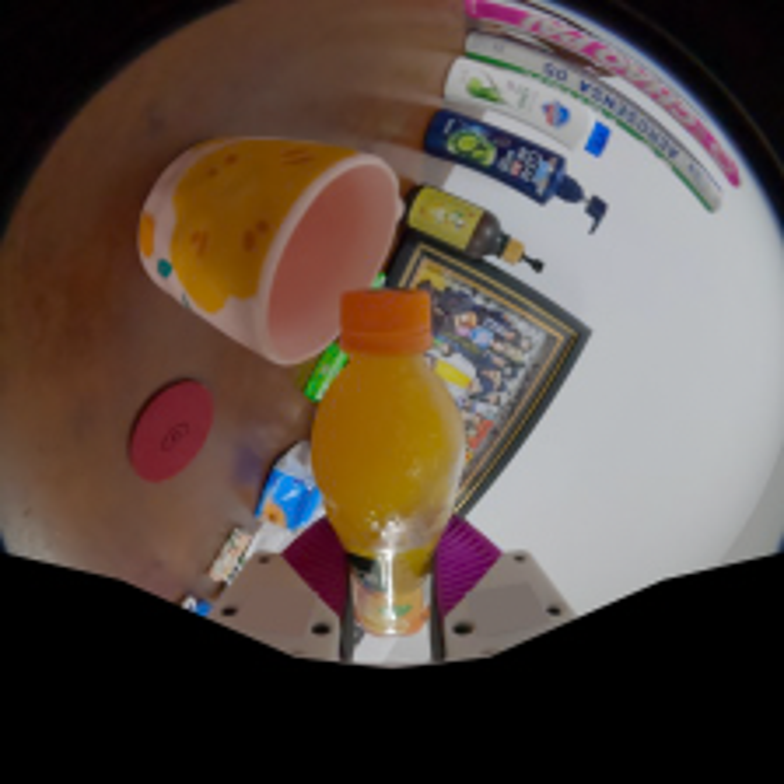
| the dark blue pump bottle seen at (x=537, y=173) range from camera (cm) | 25.8 |
